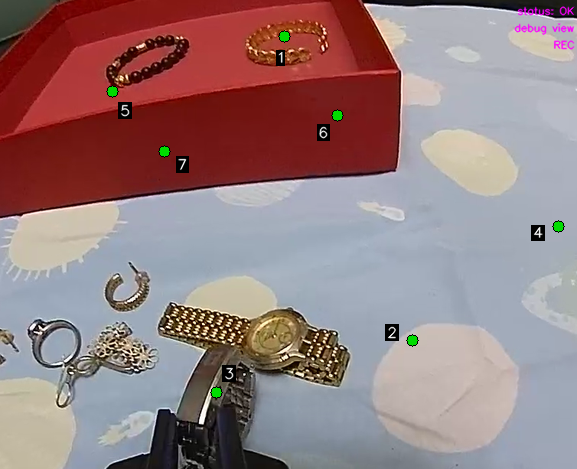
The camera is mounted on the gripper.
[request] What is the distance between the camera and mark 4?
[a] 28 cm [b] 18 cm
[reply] [b]
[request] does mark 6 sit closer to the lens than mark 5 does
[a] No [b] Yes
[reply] [b]
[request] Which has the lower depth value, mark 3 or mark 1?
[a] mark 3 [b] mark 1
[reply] [a]
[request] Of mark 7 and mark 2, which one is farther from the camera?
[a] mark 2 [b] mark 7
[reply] [b]
